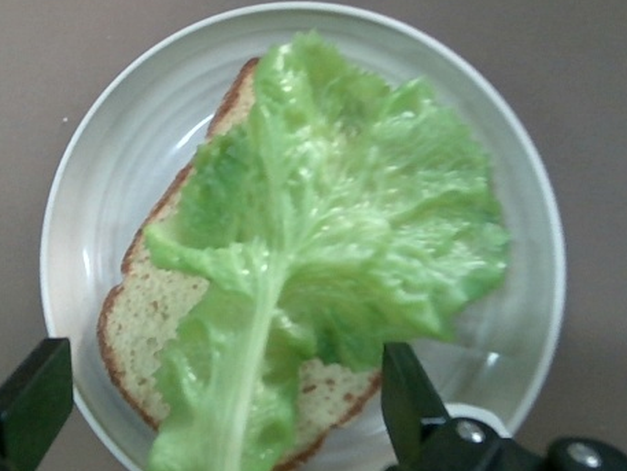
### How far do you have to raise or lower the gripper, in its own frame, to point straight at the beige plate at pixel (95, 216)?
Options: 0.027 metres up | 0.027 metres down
0.027 metres up

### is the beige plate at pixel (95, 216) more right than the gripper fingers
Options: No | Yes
No

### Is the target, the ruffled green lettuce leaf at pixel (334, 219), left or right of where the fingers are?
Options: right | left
right

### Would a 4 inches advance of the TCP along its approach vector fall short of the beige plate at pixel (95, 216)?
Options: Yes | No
No

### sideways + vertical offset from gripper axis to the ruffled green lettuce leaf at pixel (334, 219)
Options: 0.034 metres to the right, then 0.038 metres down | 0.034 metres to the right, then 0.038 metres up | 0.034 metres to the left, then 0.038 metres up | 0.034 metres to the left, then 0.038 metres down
0.034 metres to the right, then 0.038 metres up

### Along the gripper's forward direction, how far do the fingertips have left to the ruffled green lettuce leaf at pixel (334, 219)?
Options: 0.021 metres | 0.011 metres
0.021 metres

